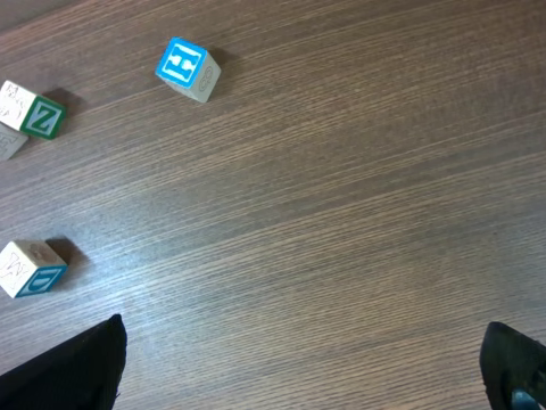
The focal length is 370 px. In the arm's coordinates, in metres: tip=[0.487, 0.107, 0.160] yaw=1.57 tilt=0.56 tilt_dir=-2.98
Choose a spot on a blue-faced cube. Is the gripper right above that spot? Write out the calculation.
Blue-faced cube: pixel (189, 72)
Going straight down, the gripper lands at: (329, 281)
Offset right in the picture ~ -0.096 m
Offset up in the picture ~ 0.147 m
Picture right, in the arm's axes = (cos(yaw), sin(yaw)) = (cos(1.57), sin(1.57)) = (0.001, 1.000)
Picture up, in the arm's axes = (-sin(yaw), cos(yaw)) = (-1.000, 0.001)
Move = offset right * picture right + offset up * picture up = -0.096 * (0.001, 1.000) + 0.147 * (-1.000, 0.001) = (-0.147, -0.096) m
New position = tip + move = (0.487, 0.107) + (-0.147, -0.096) = (0.340, 0.011) m
Length of the move = sqrt((-0.147)**2 + (-0.096)**2) = 0.176 m
Lined up (within 0.02 m)? 0.176 >= 0.02, so no
